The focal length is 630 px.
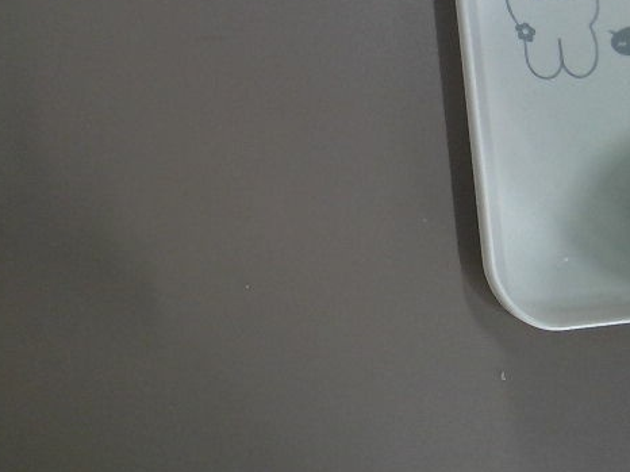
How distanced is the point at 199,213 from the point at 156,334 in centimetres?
5.4

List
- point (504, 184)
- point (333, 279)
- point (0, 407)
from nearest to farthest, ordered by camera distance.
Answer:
point (0, 407), point (333, 279), point (504, 184)

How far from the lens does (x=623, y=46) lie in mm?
328

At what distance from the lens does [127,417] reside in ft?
0.844

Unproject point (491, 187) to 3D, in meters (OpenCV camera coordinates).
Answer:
(0.084, -0.023, 0.302)

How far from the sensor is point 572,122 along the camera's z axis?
317mm

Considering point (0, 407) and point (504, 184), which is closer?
point (0, 407)

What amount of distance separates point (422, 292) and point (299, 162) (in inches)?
3.24

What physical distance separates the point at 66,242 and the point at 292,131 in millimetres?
108

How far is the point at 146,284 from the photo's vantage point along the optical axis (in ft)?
0.860

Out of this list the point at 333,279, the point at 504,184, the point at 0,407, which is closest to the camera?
the point at 0,407

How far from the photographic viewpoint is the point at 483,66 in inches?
12.08

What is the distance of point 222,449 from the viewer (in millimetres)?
266

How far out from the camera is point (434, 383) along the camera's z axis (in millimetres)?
292

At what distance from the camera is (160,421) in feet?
0.854

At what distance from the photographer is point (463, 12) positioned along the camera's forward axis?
302mm

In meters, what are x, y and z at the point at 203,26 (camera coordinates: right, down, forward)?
(-0.049, -0.093, 0.275)

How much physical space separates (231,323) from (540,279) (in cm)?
14.9

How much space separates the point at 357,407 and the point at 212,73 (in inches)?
6.35

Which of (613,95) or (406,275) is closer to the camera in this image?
(406,275)

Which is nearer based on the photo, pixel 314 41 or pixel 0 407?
pixel 0 407

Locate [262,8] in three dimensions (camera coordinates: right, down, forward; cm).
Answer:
(-2.4, -10.3, 28.2)

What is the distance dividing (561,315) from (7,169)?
0.842 feet
